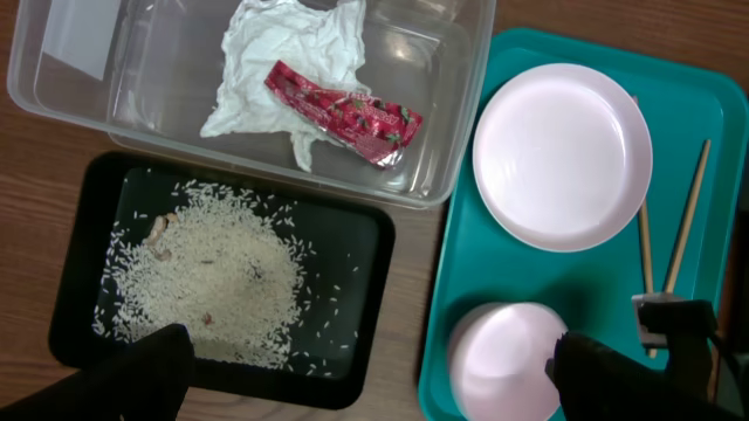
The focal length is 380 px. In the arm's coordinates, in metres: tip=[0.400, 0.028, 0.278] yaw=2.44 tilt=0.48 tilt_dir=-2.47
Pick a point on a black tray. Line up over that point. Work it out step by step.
Black tray: pixel (349, 229)
Spot straight below the gripper: (344, 249)
Offset right in the image ≈ 0.004 m
Offset up in the image ≈ 0.019 m
Image right, in the arm's axes = (cos(yaw), sin(yaw)) = (cos(2.44), sin(2.44)) = (-0.764, 0.645)
Image up, in the arm's axes = (-sin(yaw), cos(yaw)) = (-0.645, -0.764)
Move = offset right * image right + offset up * image up = 0.004 * (-0.764, 0.645) + 0.019 * (-0.645, -0.764) = (-0.015, -0.012) m
New position = tip + move = (0.400, 0.028) + (-0.015, -0.012) = (0.385, 0.016) m
Length of the move = sqrt((-0.015)^2 + (-0.012)^2) = 0.019 m
Lined up before the move (within 0.02 m)? 0.019 < 0.02, so yes
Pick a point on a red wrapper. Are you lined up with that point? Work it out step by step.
Red wrapper: pixel (376, 126)
Spot straight below the gripper: (344, 249)
Offset right in the image ≈ 0.026 m
Offset up in the image ≈ 0.112 m
Image right, in the arm's axes = (cos(yaw), sin(yaw)) = (cos(2.44), sin(2.44)) = (-0.764, 0.645)
Image up, in the arm's axes = (-sin(yaw), cos(yaw)) = (-0.645, -0.764)
Move = offset right * image right + offset up * image up = 0.026 * (-0.764, 0.645) + 0.112 * (-0.645, -0.764) = (-0.092, -0.069) m
New position = tip + move = (0.400, 0.028) + (-0.092, -0.069) = (0.308, -0.041) m
Length of the move = sqrt((-0.092)^2 + (-0.069)^2) = 0.115 m
Lined up (within 0.02 m)? 0.115 >= 0.02, so no
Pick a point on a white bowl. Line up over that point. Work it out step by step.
White bowl: pixel (563, 147)
Spot straight below the gripper: (344, 249)
Offset right in the image ≈ 0.223 m
Offset up in the image ≈ 0.106 m
Image right, in the arm's axes = (cos(yaw), sin(yaw)) = (cos(2.44), sin(2.44)) = (-0.764, 0.645)
Image up, in the arm's axes = (-sin(yaw), cos(yaw)) = (-0.645, -0.764)
Move = offset right * image right + offset up * image up = 0.223 * (-0.764, 0.645) + 0.106 * (-0.645, -0.764) = (-0.239, 0.063) m
New position = tip + move = (0.400, 0.028) + (-0.239, 0.063) = (0.161, 0.091) m
Length of the move = sqrt((-0.239)^2 + 0.063^2) = 0.247 m
Lined up before the move (within 0.02 m)? 0.247 >= 0.02, so no
